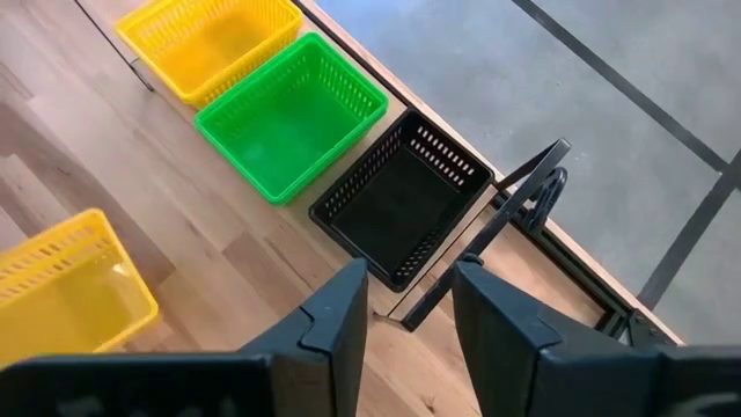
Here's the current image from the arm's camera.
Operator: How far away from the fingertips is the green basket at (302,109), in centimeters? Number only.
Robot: 36.9
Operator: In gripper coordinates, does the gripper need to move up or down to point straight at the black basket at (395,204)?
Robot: down
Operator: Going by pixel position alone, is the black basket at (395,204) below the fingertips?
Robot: no
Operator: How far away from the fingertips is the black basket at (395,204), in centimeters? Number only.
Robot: 31.0
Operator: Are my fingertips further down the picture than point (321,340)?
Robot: no
